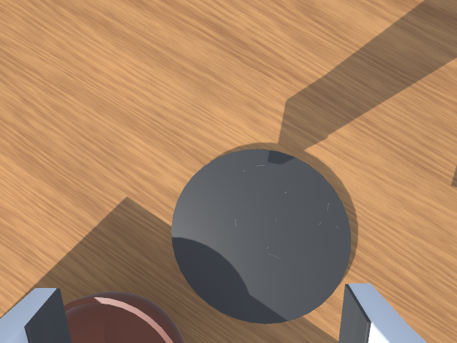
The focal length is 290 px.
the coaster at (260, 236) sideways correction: right by 2.4 centimeters
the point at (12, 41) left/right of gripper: left
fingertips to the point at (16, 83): 17.1 centimeters
